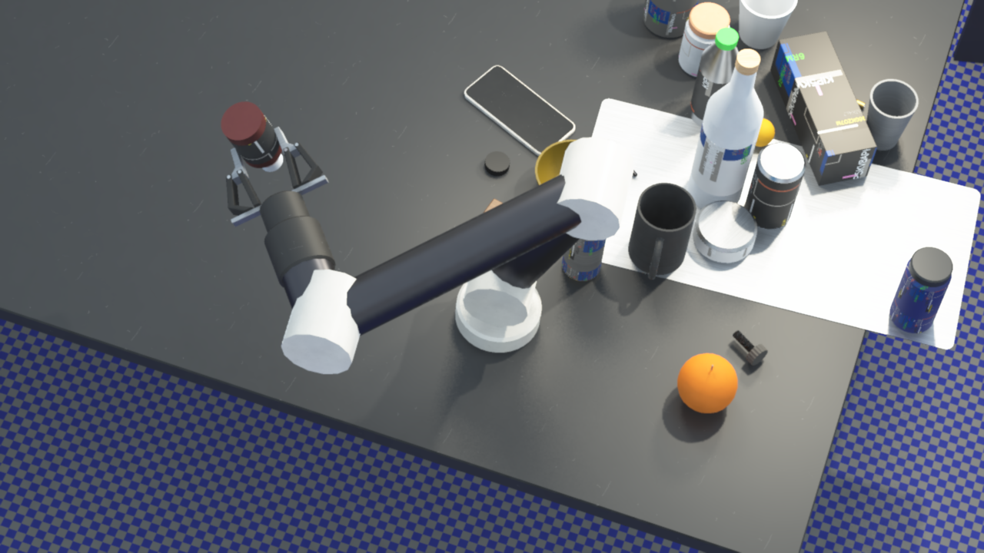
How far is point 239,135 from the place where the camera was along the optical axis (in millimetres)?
3115

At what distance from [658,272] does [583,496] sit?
35.7 centimetres

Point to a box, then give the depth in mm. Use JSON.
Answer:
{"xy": [822, 108], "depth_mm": 3527}

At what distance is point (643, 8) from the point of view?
12.027 feet

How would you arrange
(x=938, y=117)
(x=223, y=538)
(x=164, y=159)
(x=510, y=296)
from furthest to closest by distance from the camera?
1. (x=938, y=117)
2. (x=223, y=538)
3. (x=164, y=159)
4. (x=510, y=296)

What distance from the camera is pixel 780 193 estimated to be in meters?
3.421

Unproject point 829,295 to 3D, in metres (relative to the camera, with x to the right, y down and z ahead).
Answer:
(0.457, 0.026, 3.449)

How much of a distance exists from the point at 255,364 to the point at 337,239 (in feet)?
0.736

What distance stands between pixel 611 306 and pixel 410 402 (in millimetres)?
311

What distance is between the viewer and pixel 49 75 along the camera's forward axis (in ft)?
11.655

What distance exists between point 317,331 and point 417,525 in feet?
3.338

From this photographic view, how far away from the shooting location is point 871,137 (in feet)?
11.506

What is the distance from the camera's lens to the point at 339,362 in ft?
9.908

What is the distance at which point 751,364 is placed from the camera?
3.371m

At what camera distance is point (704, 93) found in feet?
11.565

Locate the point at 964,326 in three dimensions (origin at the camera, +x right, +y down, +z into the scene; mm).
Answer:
(783, 84, 4215)

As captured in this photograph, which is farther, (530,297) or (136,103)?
(136,103)

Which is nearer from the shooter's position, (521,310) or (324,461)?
(521,310)

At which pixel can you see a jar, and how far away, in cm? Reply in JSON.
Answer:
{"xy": [921, 289], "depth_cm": 333.1}
